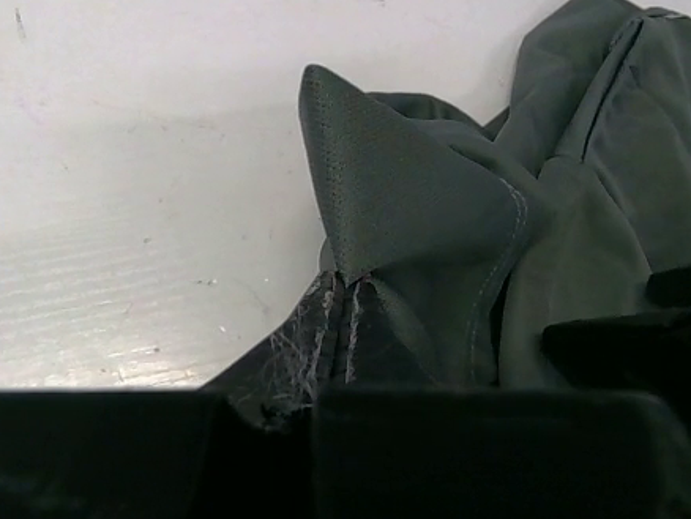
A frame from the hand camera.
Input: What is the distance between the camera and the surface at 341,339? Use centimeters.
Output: 10.3
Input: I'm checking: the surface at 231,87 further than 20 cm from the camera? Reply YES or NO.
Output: YES
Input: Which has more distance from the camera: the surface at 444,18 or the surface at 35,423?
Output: surface at 444,18
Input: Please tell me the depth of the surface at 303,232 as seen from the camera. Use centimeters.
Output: 29.4
